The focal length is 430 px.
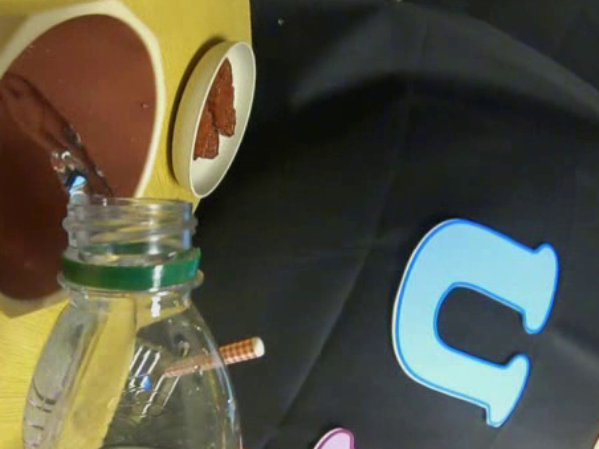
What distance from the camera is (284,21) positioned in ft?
2.848

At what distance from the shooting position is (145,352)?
87 millimetres

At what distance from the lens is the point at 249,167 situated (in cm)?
72.0

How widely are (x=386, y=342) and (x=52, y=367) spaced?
23.15 inches

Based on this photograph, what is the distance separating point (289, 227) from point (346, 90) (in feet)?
1.193

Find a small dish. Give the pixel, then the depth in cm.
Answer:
(214, 115), 53.3 cm

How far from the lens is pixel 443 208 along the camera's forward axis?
0.731 metres

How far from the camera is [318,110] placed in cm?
79.7

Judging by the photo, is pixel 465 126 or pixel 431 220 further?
pixel 465 126

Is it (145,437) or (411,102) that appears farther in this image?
(411,102)

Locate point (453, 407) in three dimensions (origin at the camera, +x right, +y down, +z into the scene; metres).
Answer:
(0.264, 0.299, 0.593)

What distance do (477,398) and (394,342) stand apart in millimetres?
188

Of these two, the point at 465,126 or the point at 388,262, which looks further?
the point at 465,126

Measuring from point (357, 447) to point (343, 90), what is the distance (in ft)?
2.327

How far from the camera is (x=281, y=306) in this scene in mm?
620

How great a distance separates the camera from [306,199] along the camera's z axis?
2.312 ft

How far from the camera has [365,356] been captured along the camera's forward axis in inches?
23.78

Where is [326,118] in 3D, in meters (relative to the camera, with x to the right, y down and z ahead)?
(0.061, -0.222, 0.789)

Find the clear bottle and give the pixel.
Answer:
(131, 419)
